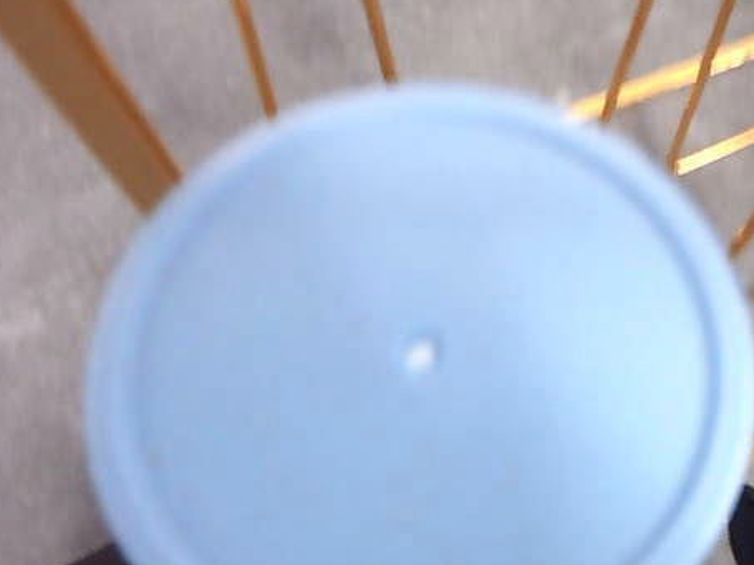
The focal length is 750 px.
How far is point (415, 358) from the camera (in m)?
0.069
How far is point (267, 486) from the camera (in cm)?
6.4
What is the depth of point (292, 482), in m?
0.064
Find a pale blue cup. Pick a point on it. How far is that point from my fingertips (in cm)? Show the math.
Where the fingertips would meet: at (477, 514), depth ≈ 13.3 cm
Pale blue cup: at (423, 381), depth ≈ 6.8 cm
Forward = object depth − fingertip depth = 6.8 − 13.3 = -6.5 cm
Right of the fingertips ≈ -0.5 cm
Down from the fingertips ≈ -2.5 cm
Distance = √(forward² + right² + down²) = √((-6.5)² + (-0.5)² + (-2.5)²) = 7.0 cm
